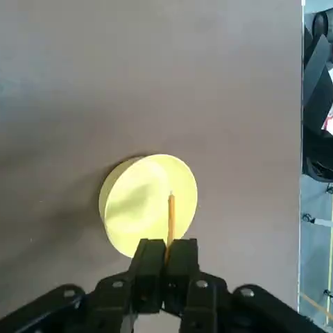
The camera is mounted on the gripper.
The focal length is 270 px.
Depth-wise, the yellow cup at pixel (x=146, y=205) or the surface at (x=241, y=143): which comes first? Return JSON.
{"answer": "yellow cup at pixel (x=146, y=205)"}

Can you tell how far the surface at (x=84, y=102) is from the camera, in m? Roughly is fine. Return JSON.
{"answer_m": 0.27}

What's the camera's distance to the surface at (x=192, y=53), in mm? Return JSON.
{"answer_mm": 338}

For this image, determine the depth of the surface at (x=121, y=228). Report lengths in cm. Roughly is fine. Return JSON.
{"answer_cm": 32}

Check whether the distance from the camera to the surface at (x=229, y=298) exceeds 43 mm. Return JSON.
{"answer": true}

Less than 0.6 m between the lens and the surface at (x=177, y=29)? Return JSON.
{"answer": true}

